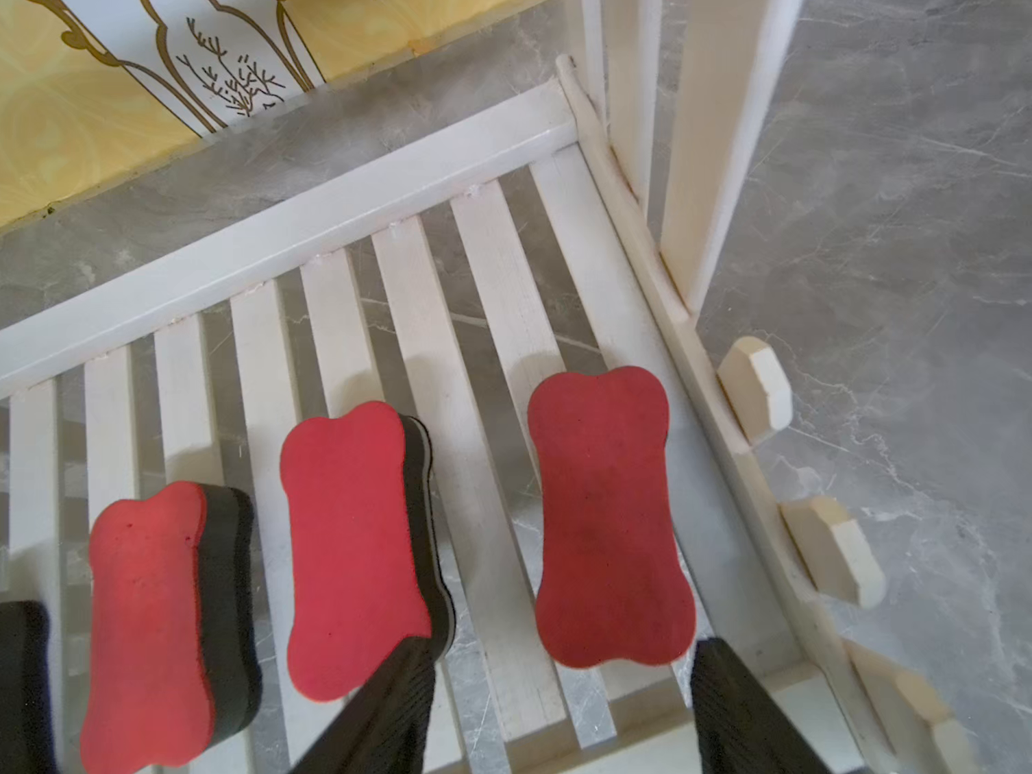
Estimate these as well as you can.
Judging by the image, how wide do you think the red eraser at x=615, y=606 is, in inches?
1.3 in
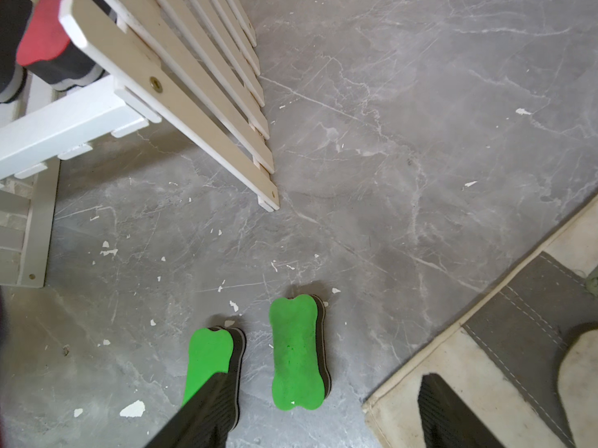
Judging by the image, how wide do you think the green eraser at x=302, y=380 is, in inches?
1.4 in
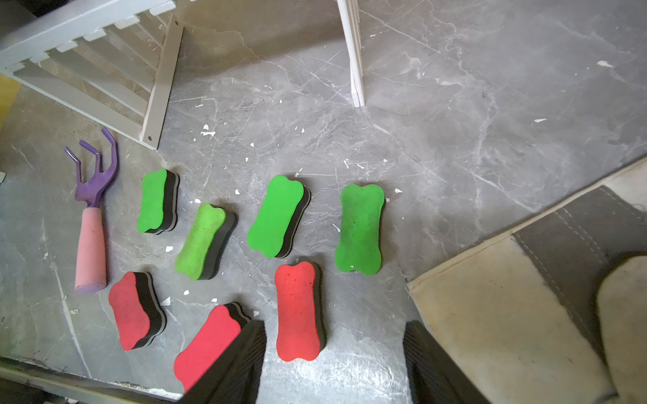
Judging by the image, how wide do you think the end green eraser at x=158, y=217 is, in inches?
1.6 in
